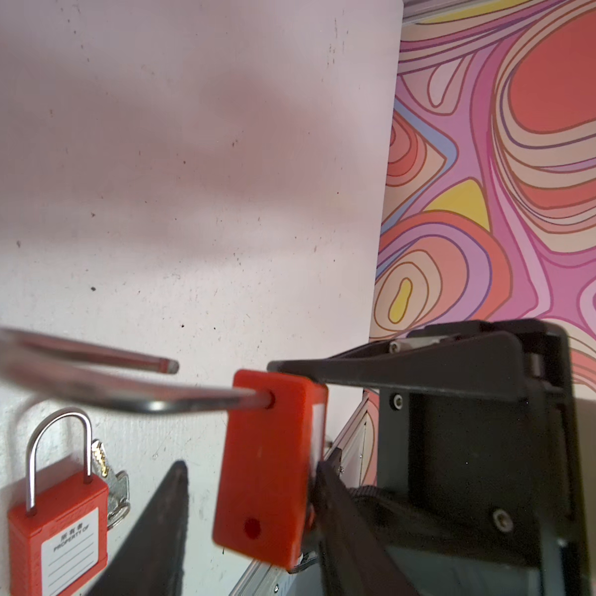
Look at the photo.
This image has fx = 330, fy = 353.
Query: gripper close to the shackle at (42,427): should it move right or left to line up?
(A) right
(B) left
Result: (B) left
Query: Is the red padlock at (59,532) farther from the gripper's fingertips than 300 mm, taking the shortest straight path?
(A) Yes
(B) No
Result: (B) No
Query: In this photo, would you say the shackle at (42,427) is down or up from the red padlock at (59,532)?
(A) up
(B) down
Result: (A) up
